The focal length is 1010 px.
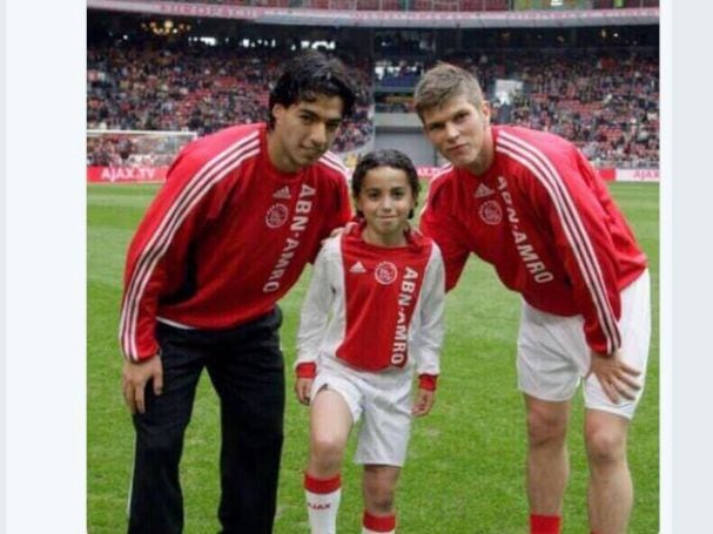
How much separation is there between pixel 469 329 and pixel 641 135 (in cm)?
3478

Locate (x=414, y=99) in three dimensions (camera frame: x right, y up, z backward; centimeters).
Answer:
(22, 64, -385)

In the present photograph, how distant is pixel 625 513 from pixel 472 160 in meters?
1.49

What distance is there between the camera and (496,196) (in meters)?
3.88

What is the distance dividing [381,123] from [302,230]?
42404 millimetres

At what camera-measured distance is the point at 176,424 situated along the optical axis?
3770 mm

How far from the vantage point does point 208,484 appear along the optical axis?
525 cm

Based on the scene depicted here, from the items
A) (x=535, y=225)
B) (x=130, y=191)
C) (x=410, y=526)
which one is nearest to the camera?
(x=535, y=225)

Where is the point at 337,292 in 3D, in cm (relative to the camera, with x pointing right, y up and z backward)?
(-7, -10, -399)

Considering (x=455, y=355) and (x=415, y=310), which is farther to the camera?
(x=455, y=355)

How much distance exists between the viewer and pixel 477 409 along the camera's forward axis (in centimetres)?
672

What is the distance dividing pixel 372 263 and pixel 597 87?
146 feet

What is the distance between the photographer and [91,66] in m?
43.0

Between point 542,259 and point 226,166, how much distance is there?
1272 millimetres

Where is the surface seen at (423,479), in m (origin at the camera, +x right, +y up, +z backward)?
(0.35, -1.12, -5.33)

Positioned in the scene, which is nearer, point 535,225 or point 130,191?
point 535,225

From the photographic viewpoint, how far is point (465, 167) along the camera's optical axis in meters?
3.87

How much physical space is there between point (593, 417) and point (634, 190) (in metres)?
26.3

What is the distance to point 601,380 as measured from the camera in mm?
3816

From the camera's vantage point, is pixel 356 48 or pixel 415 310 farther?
pixel 356 48

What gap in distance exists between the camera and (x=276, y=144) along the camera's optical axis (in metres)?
3.71

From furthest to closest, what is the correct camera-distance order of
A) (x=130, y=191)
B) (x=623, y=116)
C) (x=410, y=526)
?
(x=623, y=116), (x=130, y=191), (x=410, y=526)

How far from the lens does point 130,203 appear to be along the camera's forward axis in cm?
2193
